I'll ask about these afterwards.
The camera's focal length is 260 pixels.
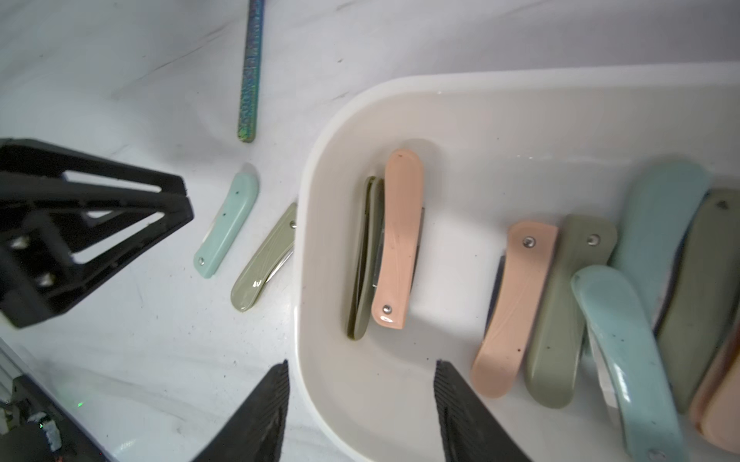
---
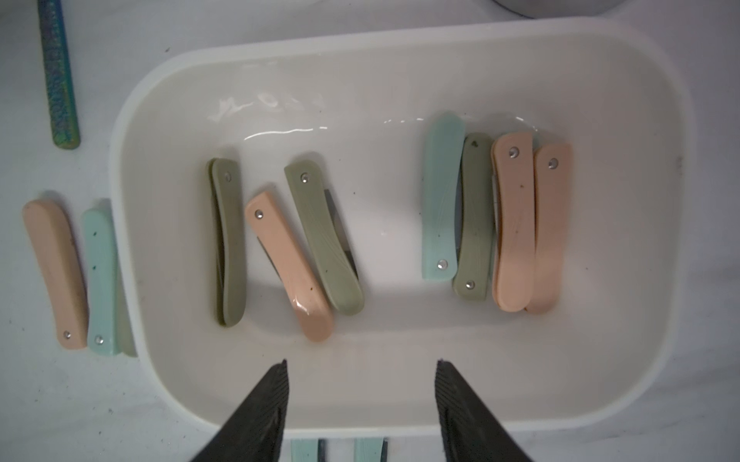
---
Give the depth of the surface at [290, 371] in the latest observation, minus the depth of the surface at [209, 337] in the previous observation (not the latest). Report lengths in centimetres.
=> -8.6 cm
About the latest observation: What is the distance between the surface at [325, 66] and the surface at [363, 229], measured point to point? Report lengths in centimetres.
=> 9.3 cm
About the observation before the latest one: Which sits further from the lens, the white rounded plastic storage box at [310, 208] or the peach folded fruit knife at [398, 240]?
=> the peach folded fruit knife
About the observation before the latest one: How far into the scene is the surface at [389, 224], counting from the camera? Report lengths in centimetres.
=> 15.5 cm
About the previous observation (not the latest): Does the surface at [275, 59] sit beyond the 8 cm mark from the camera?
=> yes
